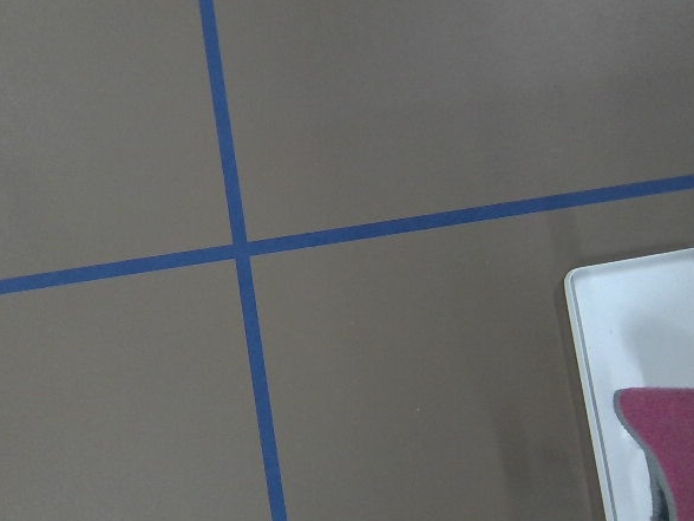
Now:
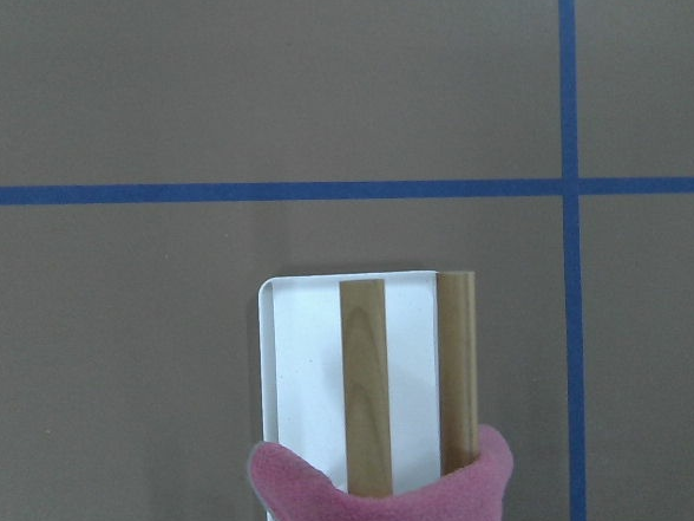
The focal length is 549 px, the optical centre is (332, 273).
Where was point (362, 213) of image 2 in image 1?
[633, 209]
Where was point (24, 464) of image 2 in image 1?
[401, 438]
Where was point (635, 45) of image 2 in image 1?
out of view
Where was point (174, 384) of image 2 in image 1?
[506, 363]
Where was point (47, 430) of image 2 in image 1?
[416, 409]
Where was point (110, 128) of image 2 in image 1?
[432, 170]
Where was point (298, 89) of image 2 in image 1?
[568, 119]
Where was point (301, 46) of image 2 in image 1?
[565, 86]
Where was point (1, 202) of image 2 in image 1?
[360, 237]
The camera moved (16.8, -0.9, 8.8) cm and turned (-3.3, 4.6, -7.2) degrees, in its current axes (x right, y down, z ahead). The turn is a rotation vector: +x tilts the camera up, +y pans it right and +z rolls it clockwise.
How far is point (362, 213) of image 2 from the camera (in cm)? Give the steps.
In image 1: (633, 209)
Lens distortion: small
Corrected for the turn = (633, 209) rotated by (3.3, -4.6, 7.2) degrees = (587, 214)
Shift in x = 587 - 362 = 225 px
Pixels from centre = 587 - 332 = 255 px
Depth = (focal length * move right - pixels from centre * move ahead) / shift = (549 * 16.8 - 255 * 8.8) / 225 = (9223.2 - 2244) / 225 = 6979.2 / 225 = 31.0 cm
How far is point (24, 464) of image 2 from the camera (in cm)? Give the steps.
In image 1: (401, 438)
Lens distortion: small
Corrected for the turn = (401, 438) rotated by (3.3, -4.6, 7.2) degrees = (337, 408)
Shift in x = 337 - 24 = 313 px
Pixels from centre = 337 - 332 = 5 px
Depth = (focal length * move right - pixels from centre * move ahead) / shift = (549 * 16.8 - 5 * 8.8) / 313 = (9223.2 - 44) / 313 = 9179.2 / 313 = 29.3 cm
